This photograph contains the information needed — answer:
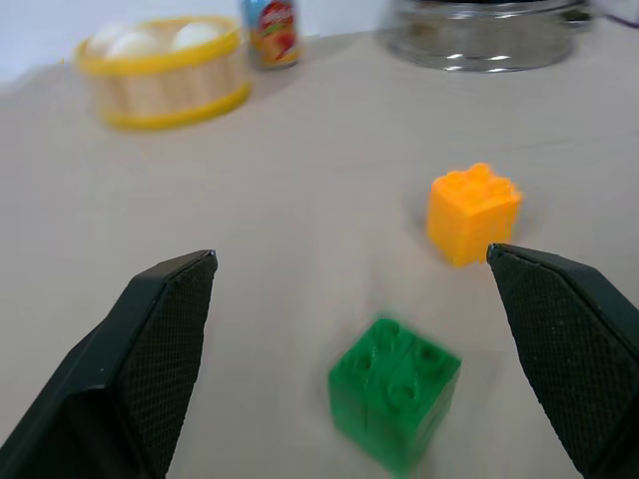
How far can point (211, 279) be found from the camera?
99mm

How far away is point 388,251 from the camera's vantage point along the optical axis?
0.215 metres

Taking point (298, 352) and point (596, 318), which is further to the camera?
point (298, 352)

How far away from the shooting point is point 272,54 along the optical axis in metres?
0.458

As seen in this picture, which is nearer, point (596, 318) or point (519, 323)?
point (596, 318)

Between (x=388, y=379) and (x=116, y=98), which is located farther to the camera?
(x=116, y=98)

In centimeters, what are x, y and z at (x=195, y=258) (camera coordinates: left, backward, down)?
(3.0, -9.1, 0.5)

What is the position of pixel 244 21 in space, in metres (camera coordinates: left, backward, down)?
(0.093, -0.459, -0.257)

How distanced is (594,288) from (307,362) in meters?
0.117

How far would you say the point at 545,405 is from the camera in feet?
0.253

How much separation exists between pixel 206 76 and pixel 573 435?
0.377 metres

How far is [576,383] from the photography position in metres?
0.068

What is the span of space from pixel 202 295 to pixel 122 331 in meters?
0.028

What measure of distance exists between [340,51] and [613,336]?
0.530 m

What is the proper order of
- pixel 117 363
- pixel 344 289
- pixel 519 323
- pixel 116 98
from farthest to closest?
pixel 116 98 → pixel 344 289 → pixel 519 323 → pixel 117 363

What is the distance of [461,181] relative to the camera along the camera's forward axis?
0.641 feet

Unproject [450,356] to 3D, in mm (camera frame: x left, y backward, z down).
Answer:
(-41, -127, 38)

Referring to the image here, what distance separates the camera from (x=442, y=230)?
0.663 feet

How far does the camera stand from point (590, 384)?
6.5 cm

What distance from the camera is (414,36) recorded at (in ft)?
1.495

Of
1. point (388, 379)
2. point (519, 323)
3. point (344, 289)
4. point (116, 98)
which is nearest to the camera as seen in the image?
point (519, 323)

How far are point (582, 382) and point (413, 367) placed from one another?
0.203ft

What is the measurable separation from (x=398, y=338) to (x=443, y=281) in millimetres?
75
